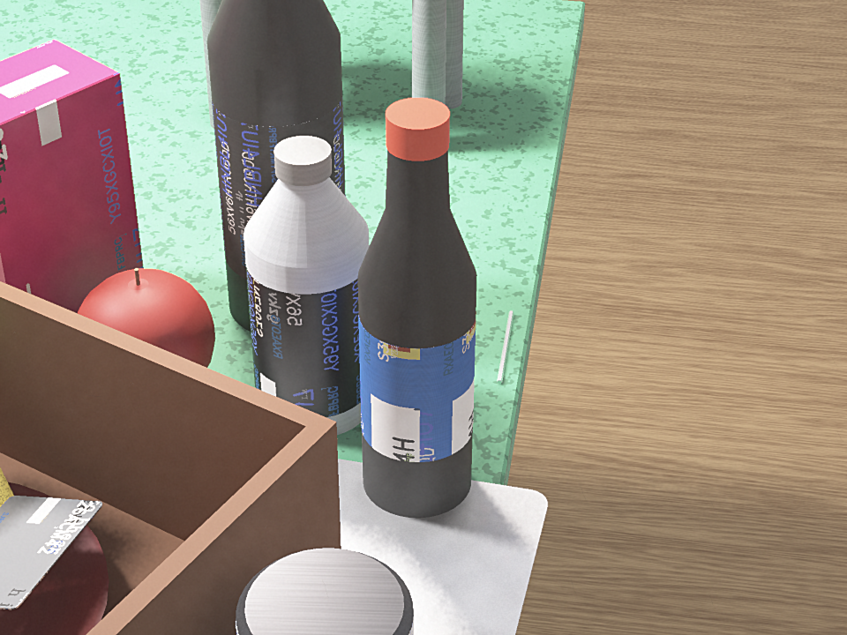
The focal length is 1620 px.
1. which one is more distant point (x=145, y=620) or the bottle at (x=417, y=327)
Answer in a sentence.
The bottle at (x=417, y=327) sits farther back.
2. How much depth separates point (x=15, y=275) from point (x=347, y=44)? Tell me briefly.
Something like 15.0 inches.
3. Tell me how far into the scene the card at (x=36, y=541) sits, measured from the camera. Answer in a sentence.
It's roughly 30.7 inches from the lens.
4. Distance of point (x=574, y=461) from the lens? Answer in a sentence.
It's roughly 87.2 inches from the lens.
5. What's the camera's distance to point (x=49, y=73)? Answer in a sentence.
It's about 36.8 inches away.
